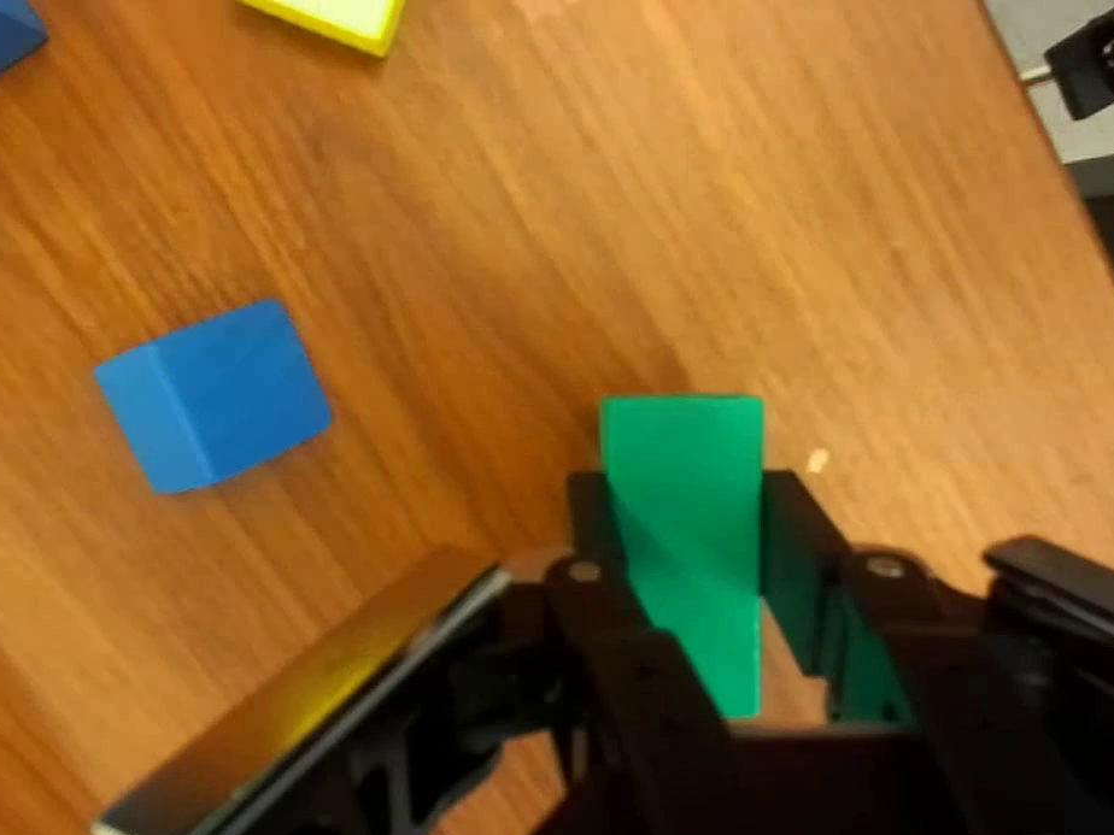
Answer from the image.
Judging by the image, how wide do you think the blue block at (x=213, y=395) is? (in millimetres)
38 millimetres
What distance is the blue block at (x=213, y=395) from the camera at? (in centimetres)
16.2 centimetres
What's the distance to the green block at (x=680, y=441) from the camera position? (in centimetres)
15.5 centimetres
